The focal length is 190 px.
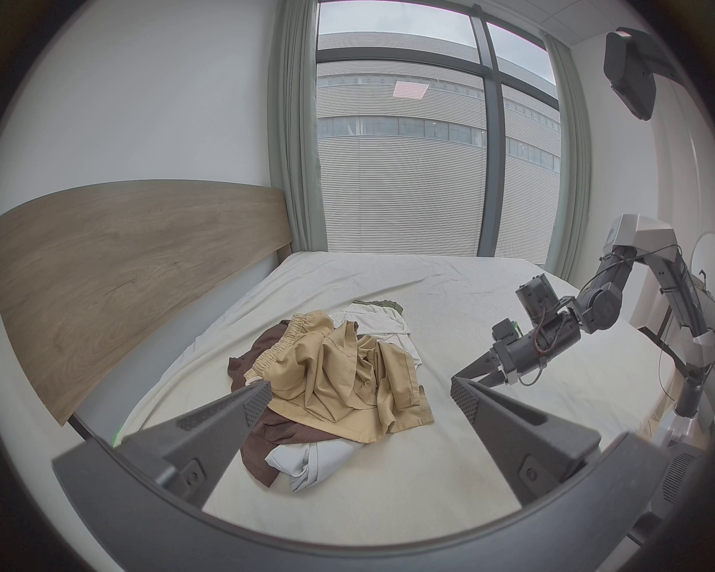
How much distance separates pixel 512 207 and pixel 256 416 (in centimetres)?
194.2

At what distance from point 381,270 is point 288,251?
74.9cm

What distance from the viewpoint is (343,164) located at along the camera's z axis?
4.239 feet

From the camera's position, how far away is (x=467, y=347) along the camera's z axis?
1.584ft

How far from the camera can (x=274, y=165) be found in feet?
3.785

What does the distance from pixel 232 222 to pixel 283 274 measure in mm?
365

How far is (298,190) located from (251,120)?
0.550m

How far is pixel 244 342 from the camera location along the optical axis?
0.484 meters

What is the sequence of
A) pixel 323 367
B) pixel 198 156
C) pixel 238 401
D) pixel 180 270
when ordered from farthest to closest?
pixel 198 156
pixel 180 270
pixel 323 367
pixel 238 401

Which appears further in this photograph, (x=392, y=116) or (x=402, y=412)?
(x=392, y=116)

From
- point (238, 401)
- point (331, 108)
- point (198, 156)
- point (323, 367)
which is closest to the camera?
point (238, 401)

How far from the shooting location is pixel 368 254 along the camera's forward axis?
4.410ft

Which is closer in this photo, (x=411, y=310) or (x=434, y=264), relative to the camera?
(x=411, y=310)

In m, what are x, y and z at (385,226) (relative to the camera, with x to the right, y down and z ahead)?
(0.221, -0.467, 1.462)

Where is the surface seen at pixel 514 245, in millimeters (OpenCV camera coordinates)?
(1390, -353, 1396)

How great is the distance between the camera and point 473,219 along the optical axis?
4.695ft

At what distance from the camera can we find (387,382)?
332mm

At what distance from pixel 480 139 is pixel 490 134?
0.298 ft

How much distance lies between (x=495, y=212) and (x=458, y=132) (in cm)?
70.4

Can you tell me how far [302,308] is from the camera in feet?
2.164

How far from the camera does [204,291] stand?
1.813 ft

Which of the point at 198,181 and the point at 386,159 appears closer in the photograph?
the point at 198,181

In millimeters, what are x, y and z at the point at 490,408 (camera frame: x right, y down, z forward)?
(54, 50, 60)
